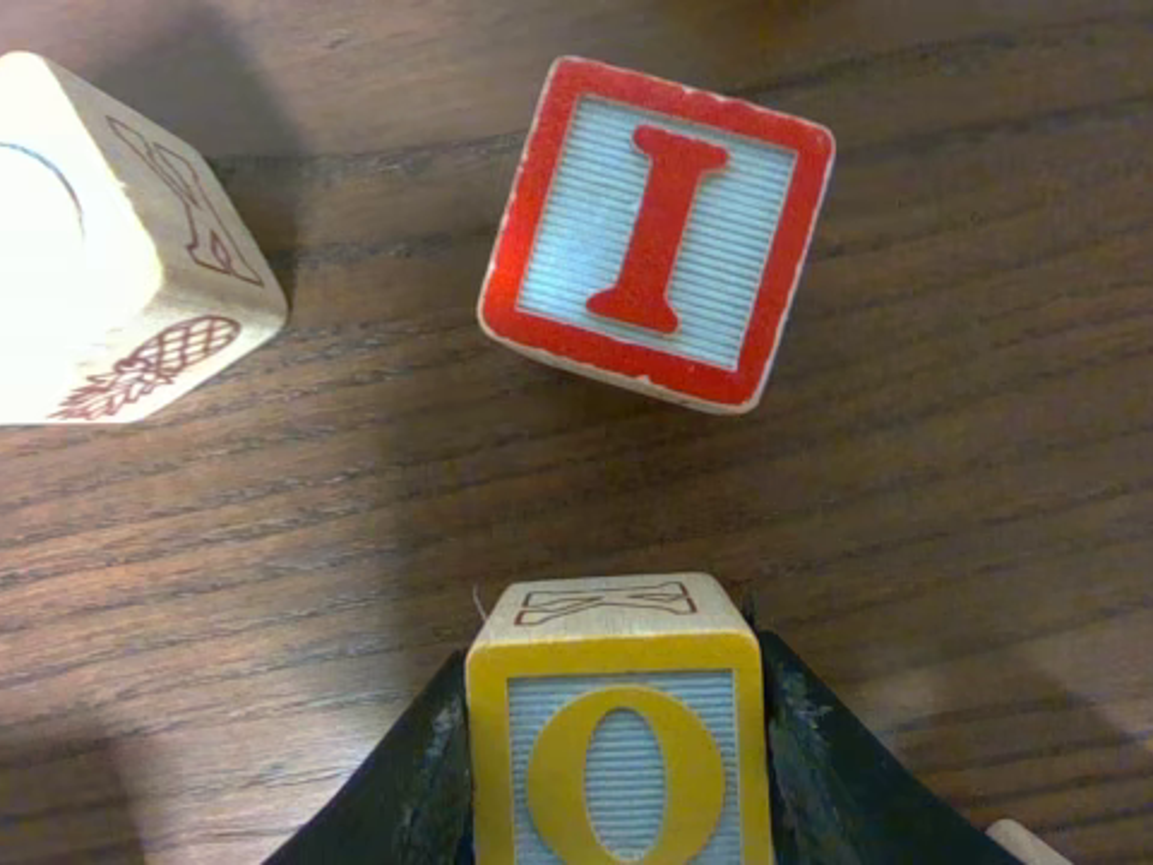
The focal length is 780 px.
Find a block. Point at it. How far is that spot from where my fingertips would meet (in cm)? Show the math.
Where the fingertips would meet: at (596, 715), depth ≈ 9.5 cm
Block: at (671, 179), depth ≈ 7.8 cm
Ahead = object depth - fingertip depth = 7.8 - 9.5 = -1.7 cm
Right of the fingertips ≈ 0.8 cm
Down from the fingertips ≈ -6.0 cm
Total distance = sqrt(ahead^2 + right^2 + down^2) = sqrt((-1.7)^2 + 0.8^2 + (-6.0)^2) = 6.3 cm
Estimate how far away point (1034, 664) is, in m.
0.10
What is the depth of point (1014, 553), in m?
0.10
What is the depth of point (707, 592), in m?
0.10
